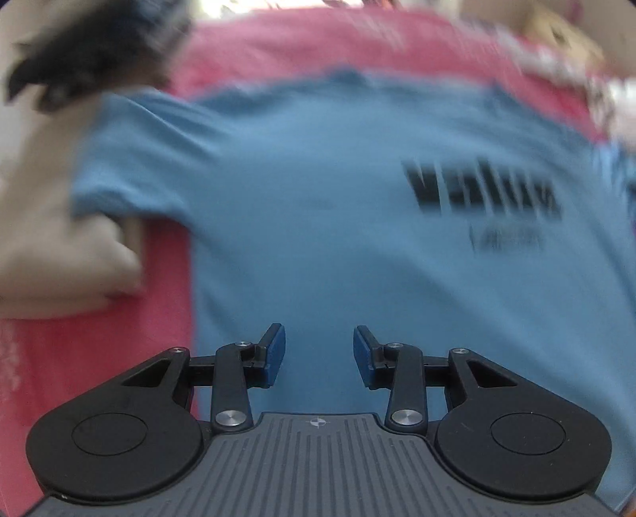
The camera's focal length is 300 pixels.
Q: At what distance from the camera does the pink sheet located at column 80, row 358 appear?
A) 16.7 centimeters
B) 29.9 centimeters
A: A
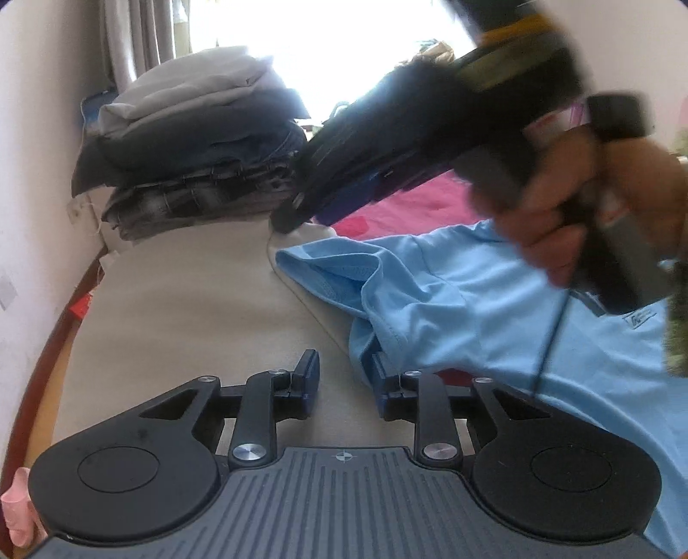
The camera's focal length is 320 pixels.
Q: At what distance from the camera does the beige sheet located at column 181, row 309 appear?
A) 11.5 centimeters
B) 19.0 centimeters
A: B
